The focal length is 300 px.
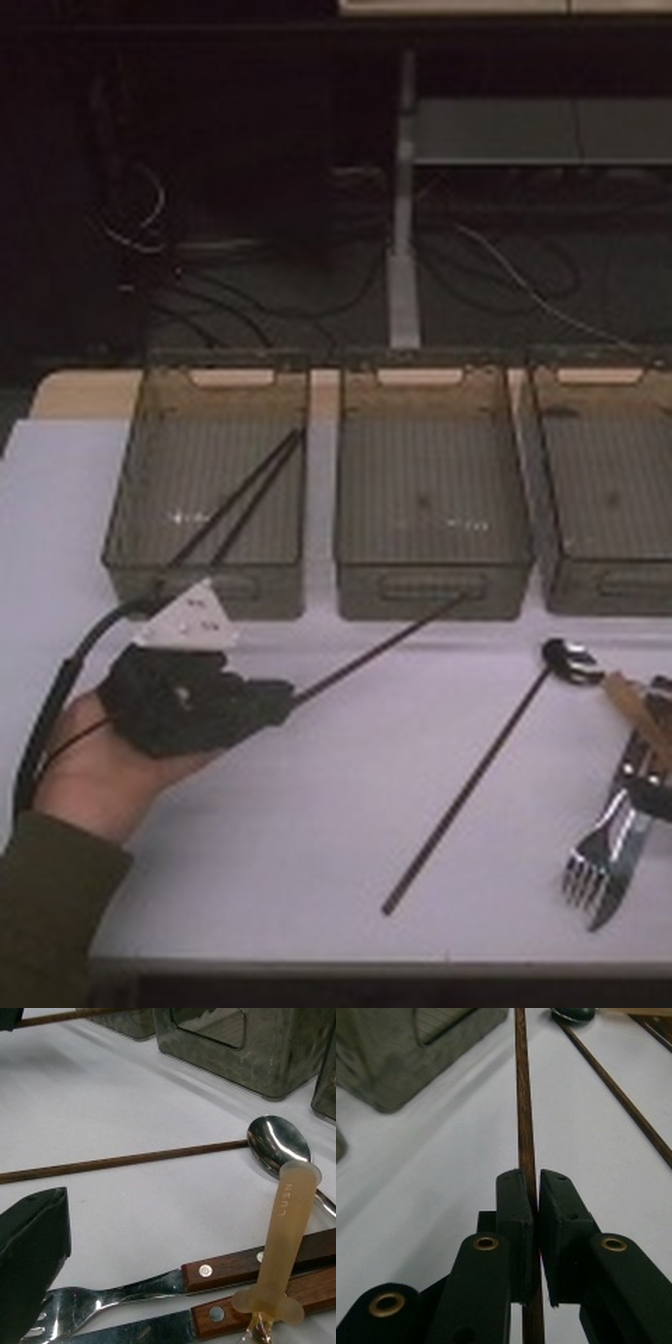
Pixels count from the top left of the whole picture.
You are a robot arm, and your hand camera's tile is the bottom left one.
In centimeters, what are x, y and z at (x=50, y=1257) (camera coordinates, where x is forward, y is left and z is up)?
(7.5, 2.9, -2.0)

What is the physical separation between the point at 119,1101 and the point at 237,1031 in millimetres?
105

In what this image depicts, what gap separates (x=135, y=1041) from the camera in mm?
330

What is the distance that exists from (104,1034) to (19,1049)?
0.330 ft

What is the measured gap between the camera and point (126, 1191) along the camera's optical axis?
0.181 metres

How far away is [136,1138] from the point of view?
21.3 cm

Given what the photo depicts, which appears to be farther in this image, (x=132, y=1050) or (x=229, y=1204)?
(x=132, y=1050)

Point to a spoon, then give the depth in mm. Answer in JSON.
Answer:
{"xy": [279, 1145], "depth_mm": 173}

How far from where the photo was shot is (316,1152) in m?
0.182

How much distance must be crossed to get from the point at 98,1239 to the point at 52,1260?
0.086 meters

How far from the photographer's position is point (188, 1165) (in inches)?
7.44

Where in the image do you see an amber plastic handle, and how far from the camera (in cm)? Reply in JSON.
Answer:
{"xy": [286, 1232], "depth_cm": 13.0}

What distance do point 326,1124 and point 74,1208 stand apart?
0.554 feet

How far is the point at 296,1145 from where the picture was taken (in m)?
0.173

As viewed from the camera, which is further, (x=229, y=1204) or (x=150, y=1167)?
(x=150, y=1167)

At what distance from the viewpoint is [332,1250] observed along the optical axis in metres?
0.131

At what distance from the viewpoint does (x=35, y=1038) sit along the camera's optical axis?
0.375m

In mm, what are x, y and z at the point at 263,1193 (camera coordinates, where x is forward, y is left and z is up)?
(165, -53, -10)
